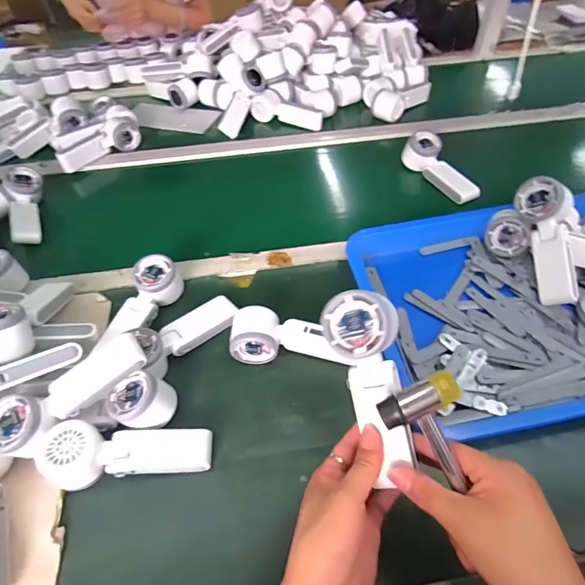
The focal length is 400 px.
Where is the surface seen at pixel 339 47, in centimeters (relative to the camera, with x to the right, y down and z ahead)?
(11.8, -62.0, 102.1)

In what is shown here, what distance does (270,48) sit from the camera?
999 millimetres

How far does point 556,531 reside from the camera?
0.881 ft

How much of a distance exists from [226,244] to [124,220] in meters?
0.253

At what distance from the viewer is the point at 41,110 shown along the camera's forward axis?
93.6 cm

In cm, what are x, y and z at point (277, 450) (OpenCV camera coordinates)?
(-1.6, 17.6, 45.1)

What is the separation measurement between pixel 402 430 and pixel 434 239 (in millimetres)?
381

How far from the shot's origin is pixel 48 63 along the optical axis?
121.2cm

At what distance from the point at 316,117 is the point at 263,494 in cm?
76.9

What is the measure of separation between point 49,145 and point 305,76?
2.058 ft

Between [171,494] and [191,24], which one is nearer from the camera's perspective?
[171,494]

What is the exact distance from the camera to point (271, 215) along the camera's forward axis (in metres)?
1.061

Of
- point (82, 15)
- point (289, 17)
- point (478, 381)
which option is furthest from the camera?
point (82, 15)

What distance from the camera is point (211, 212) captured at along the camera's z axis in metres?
1.010

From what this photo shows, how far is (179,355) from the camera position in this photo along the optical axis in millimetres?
510

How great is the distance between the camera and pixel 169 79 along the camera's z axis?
1.030m

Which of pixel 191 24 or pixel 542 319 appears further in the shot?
pixel 191 24

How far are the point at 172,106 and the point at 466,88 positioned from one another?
0.886 m

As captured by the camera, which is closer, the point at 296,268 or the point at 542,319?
the point at 542,319

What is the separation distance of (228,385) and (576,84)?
4.738ft

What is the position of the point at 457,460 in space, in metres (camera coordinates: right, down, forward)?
(0.127, 0.129, 0.311)

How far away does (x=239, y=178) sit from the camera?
3.308 feet

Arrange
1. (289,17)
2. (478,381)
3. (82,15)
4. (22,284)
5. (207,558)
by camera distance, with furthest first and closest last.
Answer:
(82,15), (289,17), (22,284), (478,381), (207,558)
